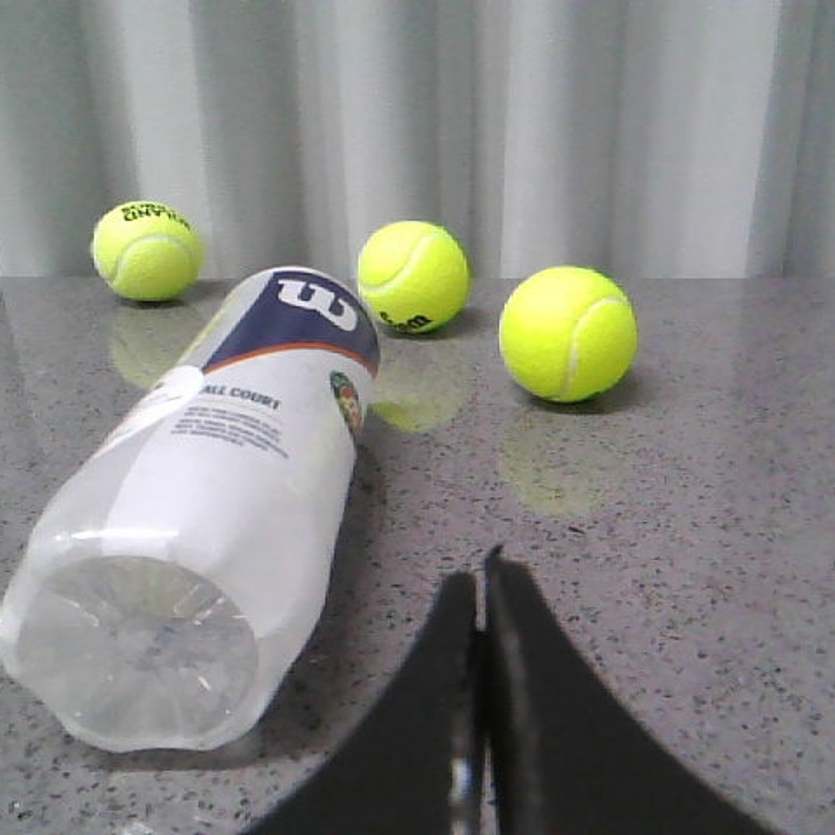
| the tennis can width estimate | 7.0 cm |
